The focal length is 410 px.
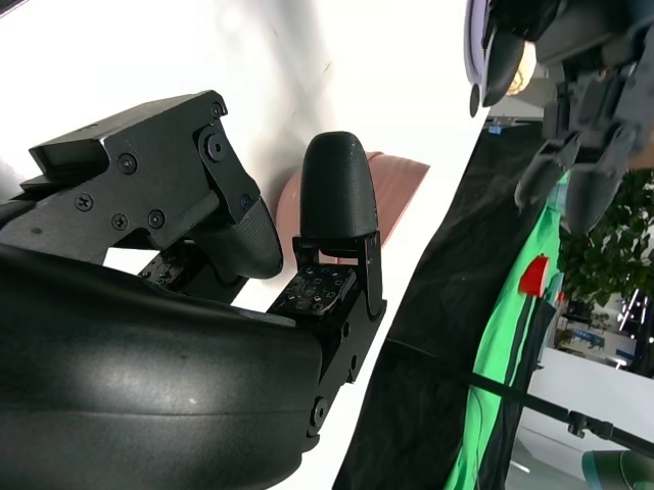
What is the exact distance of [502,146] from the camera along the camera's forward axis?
39.00 inches

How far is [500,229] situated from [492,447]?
61.0 centimetres

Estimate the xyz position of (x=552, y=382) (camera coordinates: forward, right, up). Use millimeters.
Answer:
(1631, 910, -550)

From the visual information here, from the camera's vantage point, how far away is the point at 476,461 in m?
0.917

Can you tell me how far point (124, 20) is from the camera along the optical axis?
0.208 meters

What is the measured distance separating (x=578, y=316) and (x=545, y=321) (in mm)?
4620

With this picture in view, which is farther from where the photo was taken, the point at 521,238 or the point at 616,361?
the point at 616,361

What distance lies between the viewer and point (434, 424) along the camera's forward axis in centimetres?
90.8

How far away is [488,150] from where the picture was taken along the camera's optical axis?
993 millimetres

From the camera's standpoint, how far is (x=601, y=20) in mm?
210

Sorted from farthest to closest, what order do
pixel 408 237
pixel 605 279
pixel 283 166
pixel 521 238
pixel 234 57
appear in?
pixel 605 279 > pixel 521 238 > pixel 408 237 > pixel 283 166 > pixel 234 57

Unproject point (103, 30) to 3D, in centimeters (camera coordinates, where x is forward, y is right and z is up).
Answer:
(20.1, -11.4, 11.0)

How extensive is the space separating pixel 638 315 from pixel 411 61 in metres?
5.698

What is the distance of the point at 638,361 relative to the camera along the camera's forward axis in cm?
480.5

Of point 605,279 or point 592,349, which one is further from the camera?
point 592,349

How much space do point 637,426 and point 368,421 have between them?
1197 mm

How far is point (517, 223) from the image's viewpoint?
0.906m

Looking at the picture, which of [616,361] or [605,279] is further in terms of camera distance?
[616,361]

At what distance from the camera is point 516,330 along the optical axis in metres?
0.935

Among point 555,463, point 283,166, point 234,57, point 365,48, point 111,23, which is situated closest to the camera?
point 111,23

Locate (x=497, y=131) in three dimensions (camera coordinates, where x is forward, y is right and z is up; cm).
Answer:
(102.2, 42.7, 29.8)

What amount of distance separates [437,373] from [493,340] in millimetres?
156

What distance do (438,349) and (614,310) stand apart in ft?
16.916
